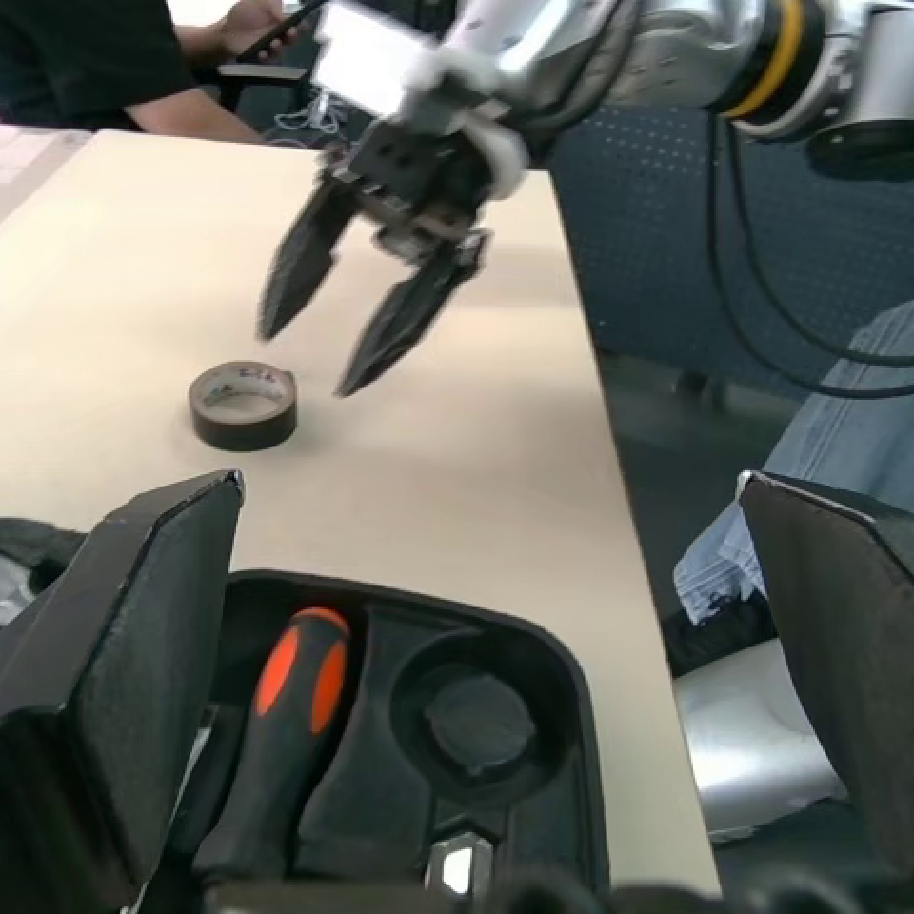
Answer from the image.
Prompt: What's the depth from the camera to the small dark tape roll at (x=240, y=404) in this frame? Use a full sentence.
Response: The small dark tape roll at (x=240, y=404) has a depth from the camera of 36.3 centimetres.

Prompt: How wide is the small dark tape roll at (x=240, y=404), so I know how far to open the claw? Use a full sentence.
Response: Measured across, the small dark tape roll at (x=240, y=404) comes to 4.8 centimetres.

